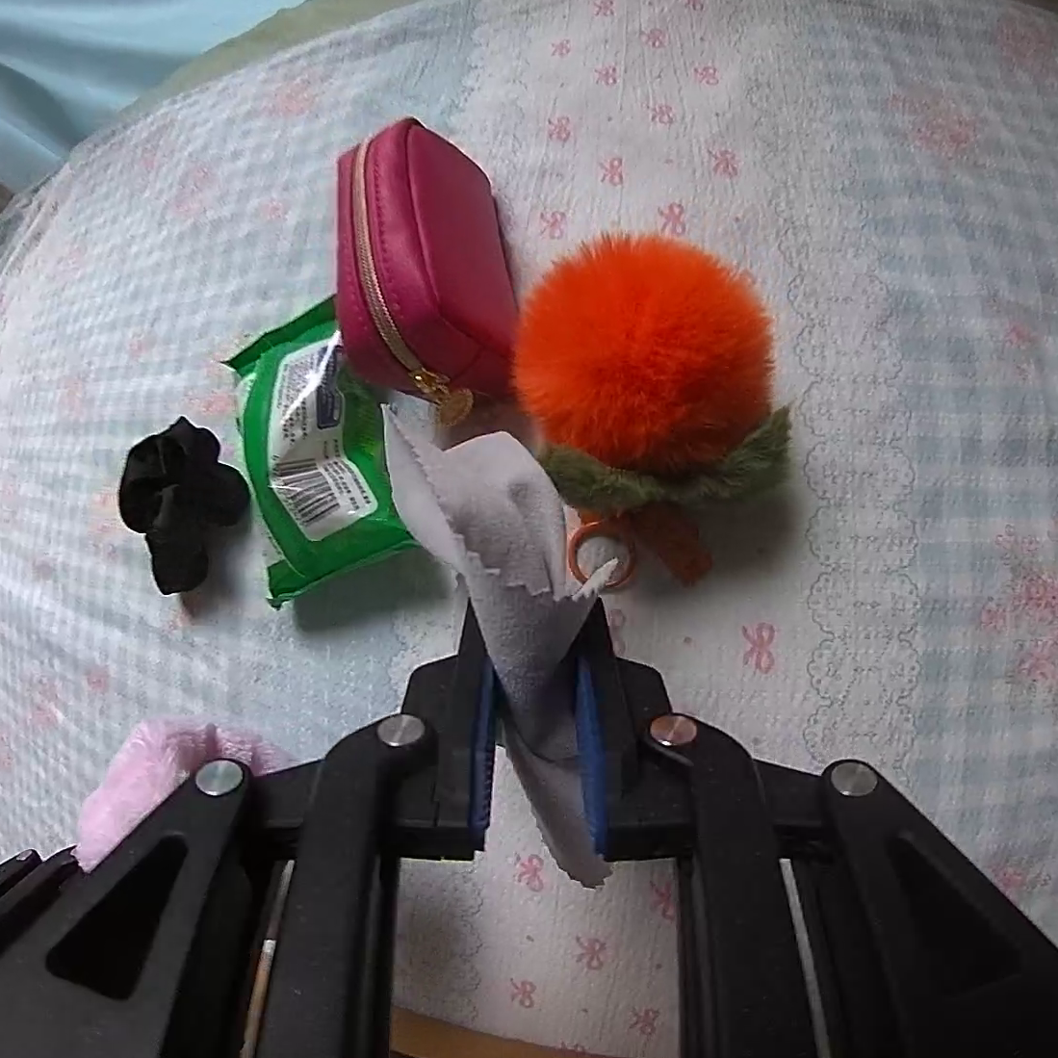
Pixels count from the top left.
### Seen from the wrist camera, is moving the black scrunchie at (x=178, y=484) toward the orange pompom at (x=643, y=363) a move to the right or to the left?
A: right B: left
A

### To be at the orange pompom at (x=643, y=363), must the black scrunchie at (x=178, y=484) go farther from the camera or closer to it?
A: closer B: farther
A

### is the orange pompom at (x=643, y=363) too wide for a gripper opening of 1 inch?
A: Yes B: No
A

